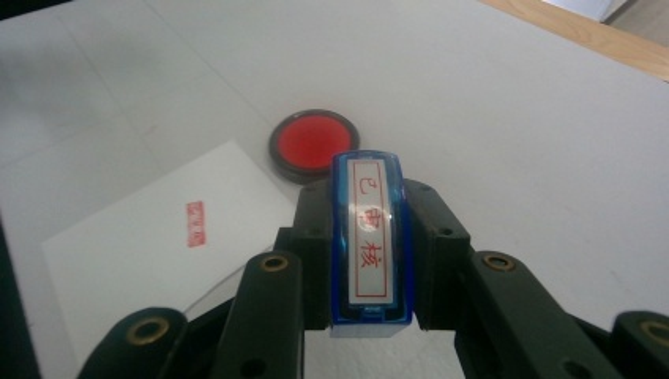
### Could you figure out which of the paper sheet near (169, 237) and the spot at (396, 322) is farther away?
My answer is the paper sheet near (169, 237).

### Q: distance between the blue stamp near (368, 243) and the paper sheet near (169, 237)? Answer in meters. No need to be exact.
It comes to 0.19 meters.

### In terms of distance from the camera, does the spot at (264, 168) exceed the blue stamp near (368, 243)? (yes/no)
yes

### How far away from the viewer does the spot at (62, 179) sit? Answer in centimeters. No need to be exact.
Depth: 26 centimeters.

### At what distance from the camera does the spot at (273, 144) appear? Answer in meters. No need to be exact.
The camera is 0.26 meters from the spot at (273, 144).

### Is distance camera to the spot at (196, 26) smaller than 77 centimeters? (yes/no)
yes

